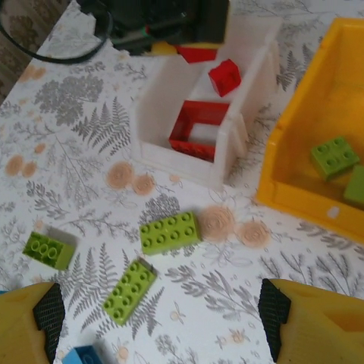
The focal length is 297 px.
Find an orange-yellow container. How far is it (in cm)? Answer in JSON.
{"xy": [291, 174], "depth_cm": 30.5}
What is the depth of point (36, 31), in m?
0.672
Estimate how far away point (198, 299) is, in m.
0.298
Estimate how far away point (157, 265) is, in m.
0.329
